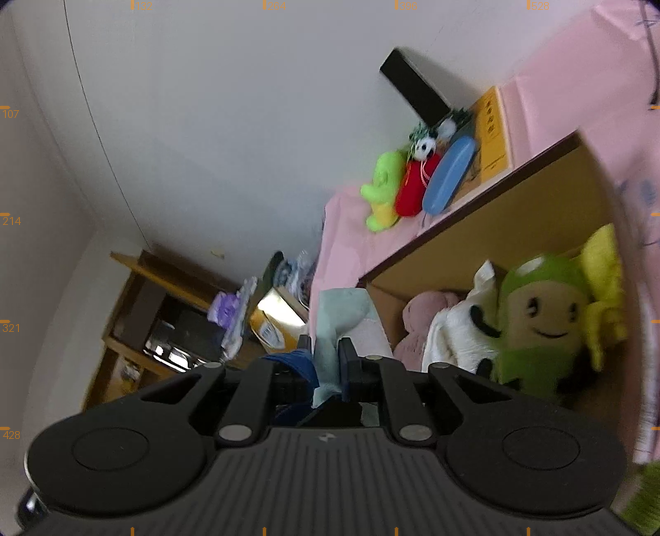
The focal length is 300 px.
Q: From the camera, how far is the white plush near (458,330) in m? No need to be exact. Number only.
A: 0.26
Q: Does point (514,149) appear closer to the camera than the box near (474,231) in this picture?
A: No
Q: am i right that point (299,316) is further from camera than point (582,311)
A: Yes
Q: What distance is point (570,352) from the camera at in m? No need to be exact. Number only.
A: 0.16
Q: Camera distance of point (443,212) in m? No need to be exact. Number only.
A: 0.48
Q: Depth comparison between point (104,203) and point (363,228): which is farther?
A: point (104,203)
